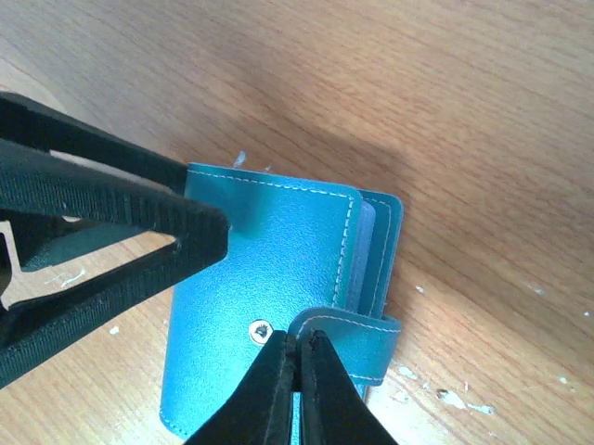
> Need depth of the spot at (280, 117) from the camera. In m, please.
0.140 meters
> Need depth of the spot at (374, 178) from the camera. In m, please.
0.127 meters
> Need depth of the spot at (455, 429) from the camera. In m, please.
0.119 meters
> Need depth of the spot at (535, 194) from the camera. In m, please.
0.108 meters
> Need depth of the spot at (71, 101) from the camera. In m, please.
0.187 meters
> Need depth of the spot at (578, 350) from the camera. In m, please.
0.105 meters
